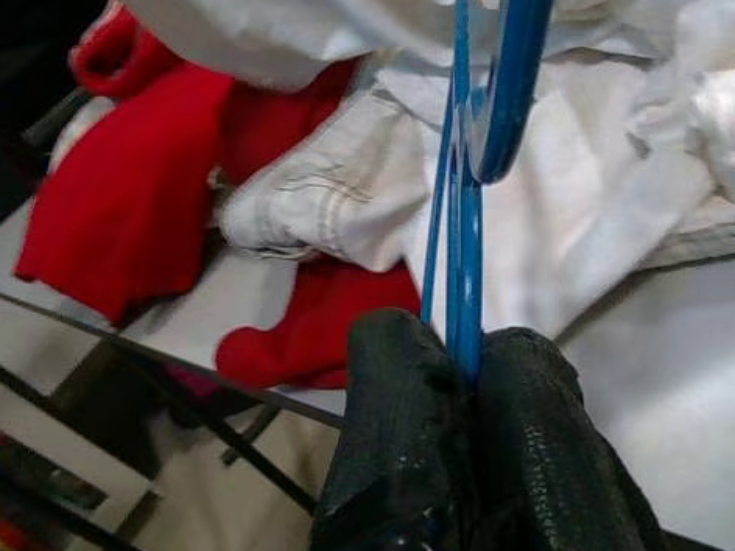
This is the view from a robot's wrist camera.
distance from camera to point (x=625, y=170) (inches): 9.0
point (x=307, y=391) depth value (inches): 12.0
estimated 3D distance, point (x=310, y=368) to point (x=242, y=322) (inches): 4.5
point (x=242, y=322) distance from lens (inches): 14.6
